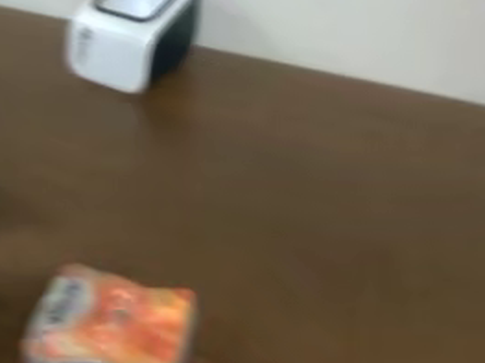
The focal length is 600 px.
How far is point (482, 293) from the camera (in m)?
0.37
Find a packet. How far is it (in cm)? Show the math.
Location: (106, 339)
Opposite edges: (34, 314), (187, 348)
Apparent size = √((187 − 34)² + (348 − 314)²) = 157 px
Physical size ≈ 7.9 cm
Depth = focal length × physical size / apparent size = 600 × 7.9 / 157 = 30.2 cm
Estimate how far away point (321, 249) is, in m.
0.39
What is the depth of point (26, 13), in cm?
73.0
